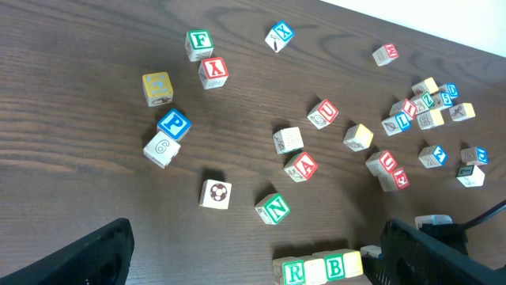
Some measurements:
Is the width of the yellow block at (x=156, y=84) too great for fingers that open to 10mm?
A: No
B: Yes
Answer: B: Yes
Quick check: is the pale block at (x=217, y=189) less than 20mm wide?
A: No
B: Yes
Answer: A: No
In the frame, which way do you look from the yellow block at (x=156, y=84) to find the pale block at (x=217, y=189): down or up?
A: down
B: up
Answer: A: down
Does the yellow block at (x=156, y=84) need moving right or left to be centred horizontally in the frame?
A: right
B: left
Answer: A: right
